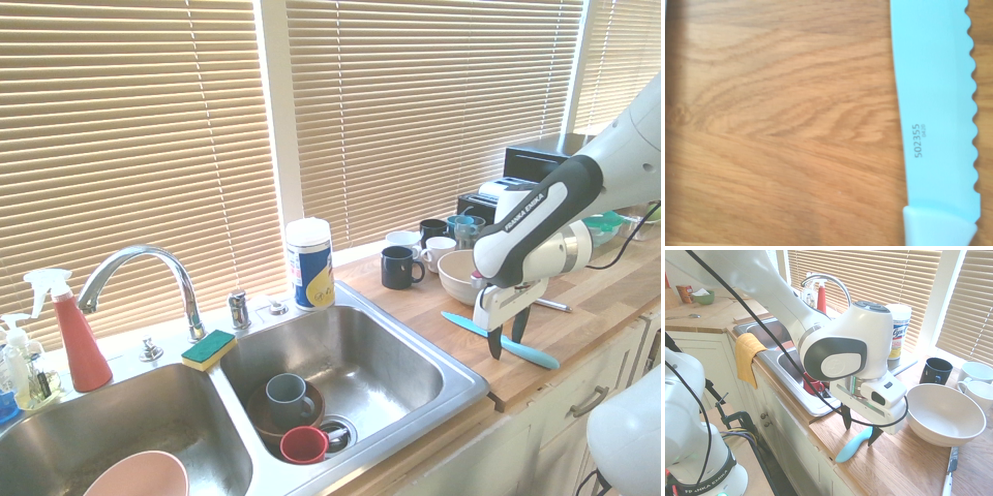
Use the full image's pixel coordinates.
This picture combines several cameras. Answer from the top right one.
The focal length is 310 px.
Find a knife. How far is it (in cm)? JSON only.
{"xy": [936, 118], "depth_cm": 13.6}
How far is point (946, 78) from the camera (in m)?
0.138
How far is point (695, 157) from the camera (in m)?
0.138
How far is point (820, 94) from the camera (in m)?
0.141
